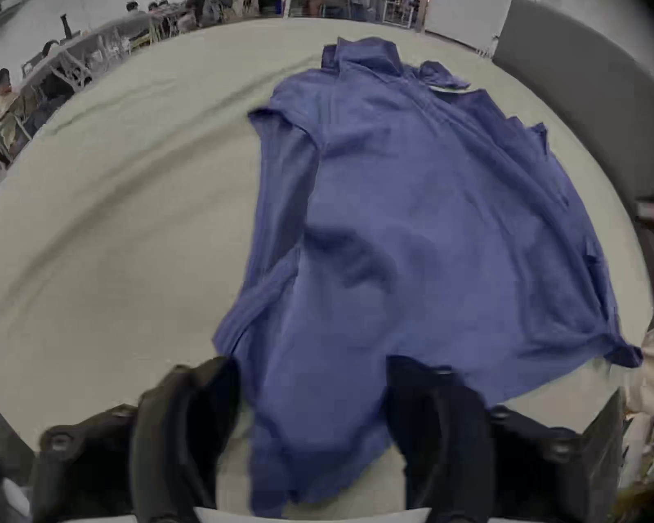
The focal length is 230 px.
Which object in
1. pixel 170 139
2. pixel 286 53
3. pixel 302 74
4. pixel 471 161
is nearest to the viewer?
pixel 471 161

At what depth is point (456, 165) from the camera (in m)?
0.138

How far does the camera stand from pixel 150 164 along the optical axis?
0.157m

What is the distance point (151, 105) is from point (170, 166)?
181 millimetres

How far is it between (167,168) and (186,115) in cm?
9.1

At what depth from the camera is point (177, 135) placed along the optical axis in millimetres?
174

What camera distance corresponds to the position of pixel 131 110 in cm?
20.7

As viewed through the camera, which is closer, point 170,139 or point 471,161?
point 471,161

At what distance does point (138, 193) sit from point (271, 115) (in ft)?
0.489

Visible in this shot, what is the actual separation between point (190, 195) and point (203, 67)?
0.330 m

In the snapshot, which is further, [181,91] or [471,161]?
[181,91]

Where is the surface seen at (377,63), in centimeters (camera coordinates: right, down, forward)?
(7.8, -27.6, 24.5)

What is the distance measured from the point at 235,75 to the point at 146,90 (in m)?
0.175

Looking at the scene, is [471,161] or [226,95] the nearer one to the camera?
[471,161]

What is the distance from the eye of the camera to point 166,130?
0.179 metres

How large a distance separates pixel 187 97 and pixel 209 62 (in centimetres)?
17.2

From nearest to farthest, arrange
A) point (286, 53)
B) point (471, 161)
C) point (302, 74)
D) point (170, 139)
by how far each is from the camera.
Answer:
point (471, 161)
point (170, 139)
point (302, 74)
point (286, 53)

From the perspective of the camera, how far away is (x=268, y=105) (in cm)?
20.5

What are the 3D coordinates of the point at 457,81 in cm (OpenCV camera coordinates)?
(26.4, -34.6, 31.8)

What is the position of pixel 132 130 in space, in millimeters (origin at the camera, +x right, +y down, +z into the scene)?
(-229, -158, 182)

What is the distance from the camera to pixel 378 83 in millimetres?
238

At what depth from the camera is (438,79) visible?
0.983ft

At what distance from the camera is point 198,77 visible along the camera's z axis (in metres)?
0.250
